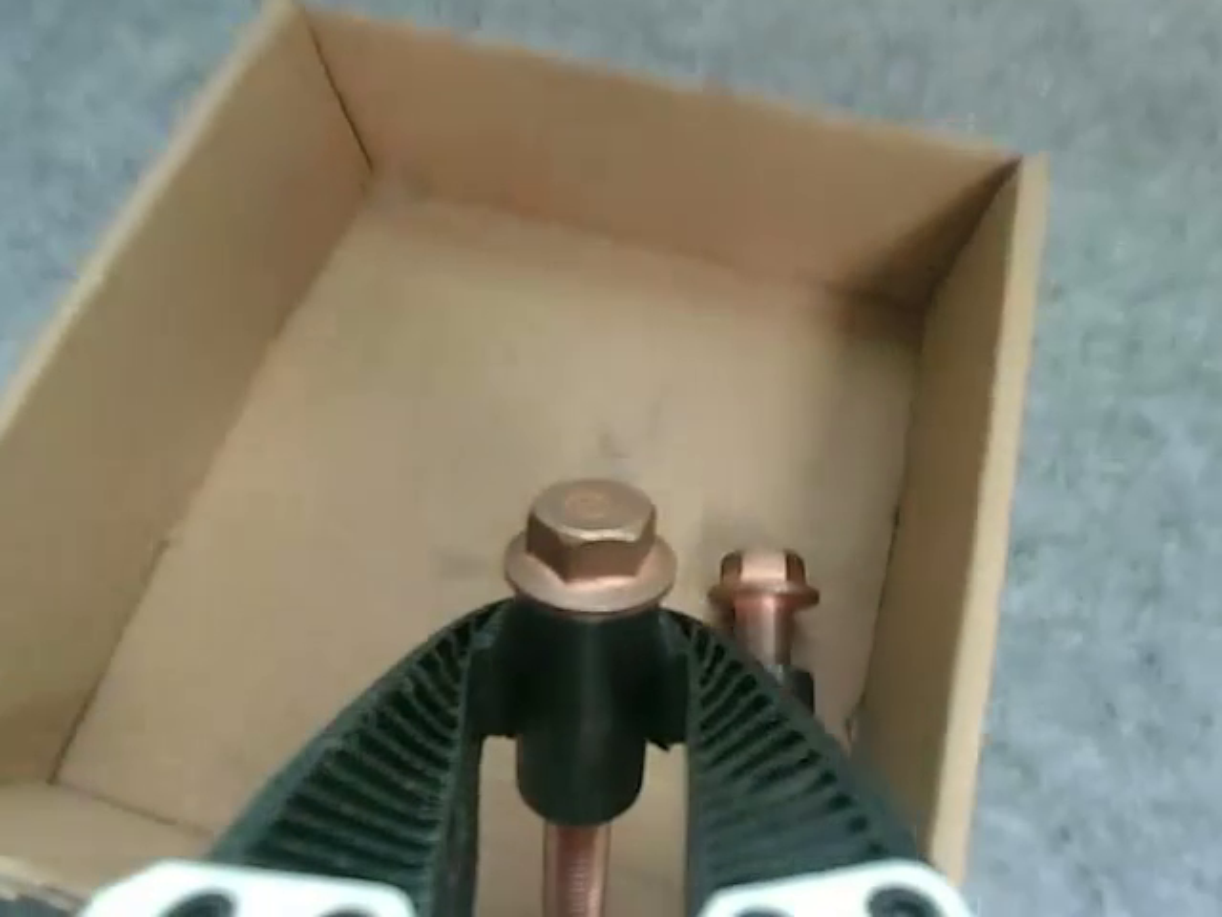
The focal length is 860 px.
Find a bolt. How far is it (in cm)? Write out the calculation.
Location: (592, 554)
Endpoints: (508, 547), (669, 547)
Span in pixels = 669 − 508 = 161 px
Real span ≈ 1.9 cm
Depth = focal length × real span ÷ span in pixels = 860 × 1.9 ÷ 161 = 10.1 cm
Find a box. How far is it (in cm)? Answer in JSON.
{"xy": [426, 276], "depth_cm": 20.7}
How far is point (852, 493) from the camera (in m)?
0.183
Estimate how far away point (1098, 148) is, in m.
0.224
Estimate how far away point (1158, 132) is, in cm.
22.6
